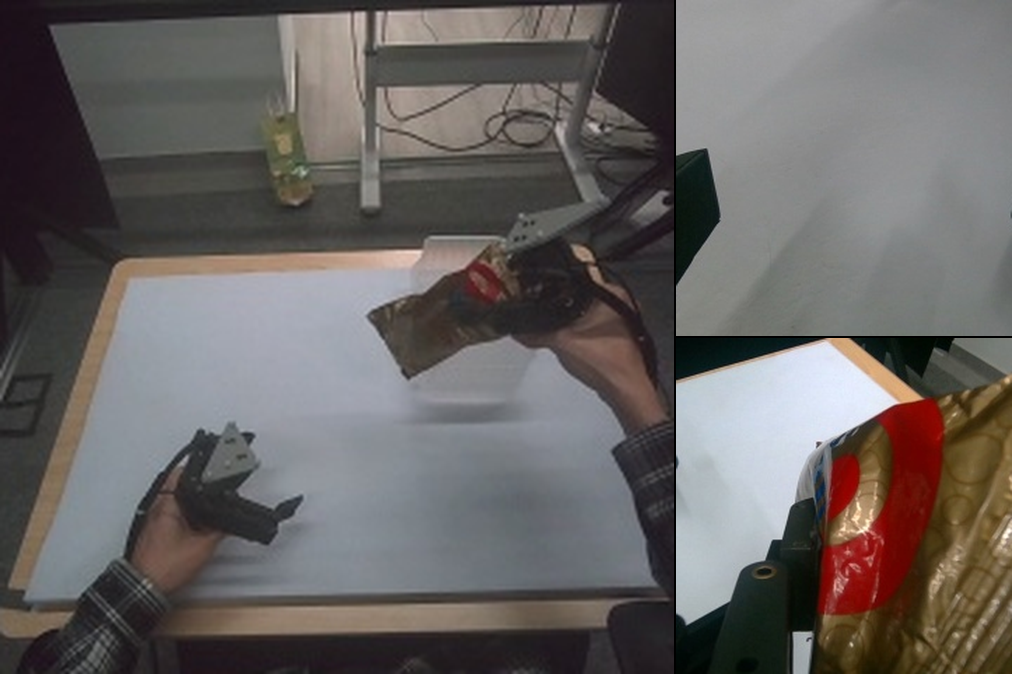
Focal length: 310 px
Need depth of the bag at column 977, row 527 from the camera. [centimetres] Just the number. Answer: 5.9
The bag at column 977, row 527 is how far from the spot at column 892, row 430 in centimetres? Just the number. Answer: 2.9
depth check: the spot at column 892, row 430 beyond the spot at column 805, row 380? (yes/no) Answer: no
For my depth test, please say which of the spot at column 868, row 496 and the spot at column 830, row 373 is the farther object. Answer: spot at column 830, row 373
